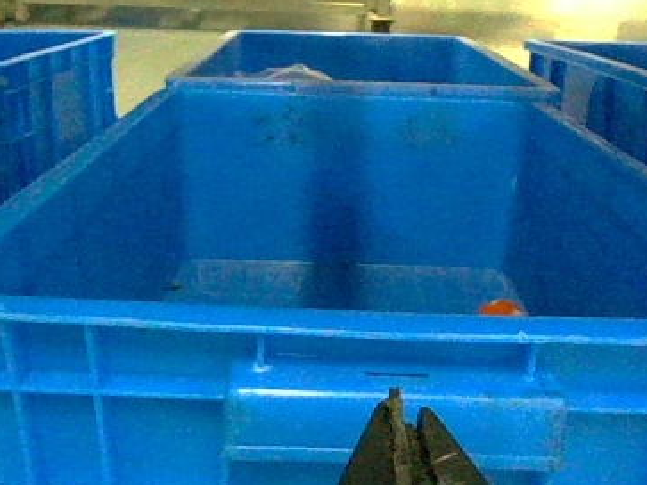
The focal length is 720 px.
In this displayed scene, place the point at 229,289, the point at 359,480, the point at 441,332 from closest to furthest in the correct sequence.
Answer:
the point at 359,480 → the point at 441,332 → the point at 229,289

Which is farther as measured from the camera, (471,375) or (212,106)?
(212,106)

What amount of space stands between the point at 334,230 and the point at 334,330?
0.434m

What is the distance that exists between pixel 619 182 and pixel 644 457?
0.716ft

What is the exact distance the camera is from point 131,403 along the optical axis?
0.752 ft

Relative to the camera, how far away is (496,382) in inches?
8.62

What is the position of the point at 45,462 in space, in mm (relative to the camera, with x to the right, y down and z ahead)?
(-94, 75, 240)

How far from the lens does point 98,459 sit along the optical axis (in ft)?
0.780

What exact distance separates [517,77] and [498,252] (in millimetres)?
195

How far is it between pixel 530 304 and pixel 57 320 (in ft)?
1.428

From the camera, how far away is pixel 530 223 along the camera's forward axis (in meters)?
0.581

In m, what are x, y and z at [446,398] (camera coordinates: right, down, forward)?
(0.037, 0.047, 0.214)

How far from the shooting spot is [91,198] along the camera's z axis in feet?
1.256

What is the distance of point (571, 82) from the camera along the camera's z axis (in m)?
0.895

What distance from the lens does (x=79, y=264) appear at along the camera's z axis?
364mm

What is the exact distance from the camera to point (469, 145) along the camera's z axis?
2.025ft

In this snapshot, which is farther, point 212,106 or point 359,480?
point 212,106

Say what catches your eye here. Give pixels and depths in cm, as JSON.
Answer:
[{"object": "crate", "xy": [177, 418], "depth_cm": 23.1}]
